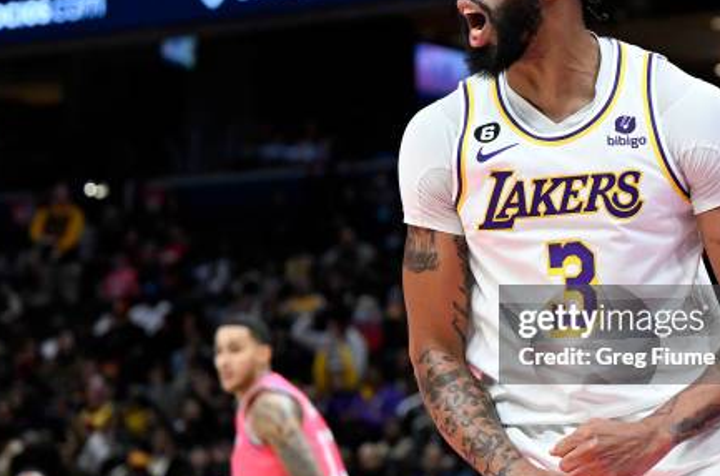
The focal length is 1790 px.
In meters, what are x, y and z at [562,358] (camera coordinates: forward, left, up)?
(4.04, -0.46, -0.27)

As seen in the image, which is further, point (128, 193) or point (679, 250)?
point (128, 193)

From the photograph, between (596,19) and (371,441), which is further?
(371,441)

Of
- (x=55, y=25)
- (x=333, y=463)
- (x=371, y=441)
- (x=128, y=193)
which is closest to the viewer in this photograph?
(x=333, y=463)

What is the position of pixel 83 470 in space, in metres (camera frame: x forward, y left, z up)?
(15.19, 2.32, -1.95)

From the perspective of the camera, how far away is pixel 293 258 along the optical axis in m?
18.3

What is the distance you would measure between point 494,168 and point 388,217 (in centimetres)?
1455

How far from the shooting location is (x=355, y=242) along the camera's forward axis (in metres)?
17.8

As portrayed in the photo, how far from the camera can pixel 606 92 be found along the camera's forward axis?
4097 mm

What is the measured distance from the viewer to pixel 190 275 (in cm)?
1887

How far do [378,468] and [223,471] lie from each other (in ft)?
4.36

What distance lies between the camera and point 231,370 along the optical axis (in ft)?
23.8

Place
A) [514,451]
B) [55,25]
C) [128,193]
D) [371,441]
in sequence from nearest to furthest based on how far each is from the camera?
[514,451] < [371,441] < [55,25] < [128,193]

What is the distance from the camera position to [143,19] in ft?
55.7

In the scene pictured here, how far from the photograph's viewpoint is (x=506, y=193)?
4039mm

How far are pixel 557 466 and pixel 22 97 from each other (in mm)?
23165

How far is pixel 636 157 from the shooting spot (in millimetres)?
3980

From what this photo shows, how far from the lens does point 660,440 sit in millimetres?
3799

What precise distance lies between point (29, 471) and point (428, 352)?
15.0ft

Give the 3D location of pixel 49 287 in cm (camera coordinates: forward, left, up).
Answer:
(1971, 340, -54)

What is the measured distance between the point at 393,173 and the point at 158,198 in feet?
9.92

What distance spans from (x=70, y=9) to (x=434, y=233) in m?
13.6

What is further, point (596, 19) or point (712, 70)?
point (712, 70)
